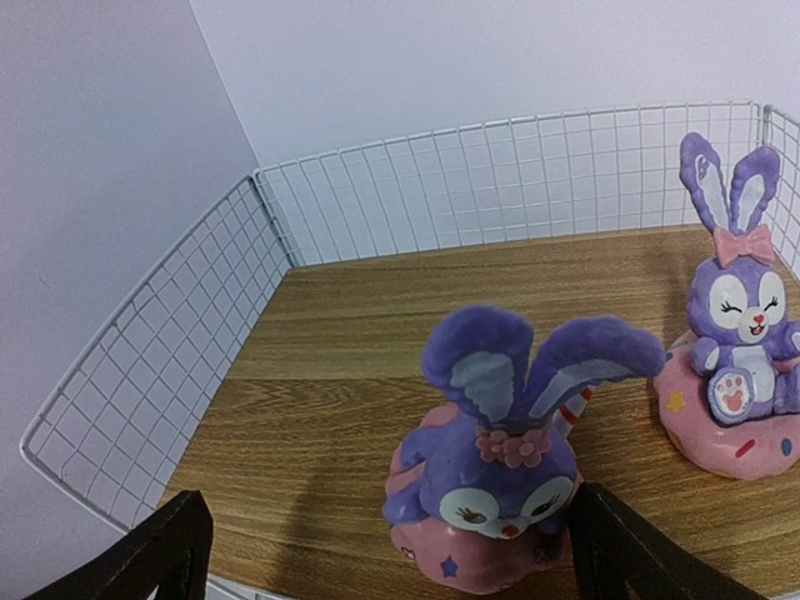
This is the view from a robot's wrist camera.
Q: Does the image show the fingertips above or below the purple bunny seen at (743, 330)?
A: below
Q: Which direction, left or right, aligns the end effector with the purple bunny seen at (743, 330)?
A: right
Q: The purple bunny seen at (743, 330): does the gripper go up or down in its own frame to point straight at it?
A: up
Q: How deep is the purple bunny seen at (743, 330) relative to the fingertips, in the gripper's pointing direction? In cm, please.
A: about 2.1 cm
